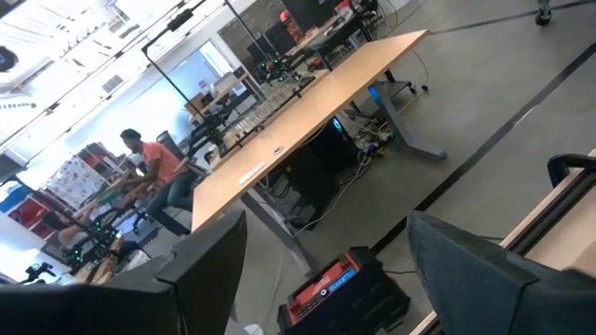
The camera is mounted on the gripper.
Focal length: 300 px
How far is point 60,154 from where the picture was taken? Answer in centimeters. Leave out the unit.
403
Please tell me the depth of point 90,184 as seen from the camera. Answer in centimeters. Leave out the unit.
406
Which of these is closer to the viewer: point 36,265 or point 193,48?
point 36,265
As seen in the photo, which lies farther from the camera: point 372,162 or point 469,204?
point 372,162
Looking at this photo, what's the depth of point 282,254? Answer in centimeters. Leave out the unit.
239
What is the direct line distance between point 193,48 and point 469,204? Answer in centimeters. Leave out the unit.
370
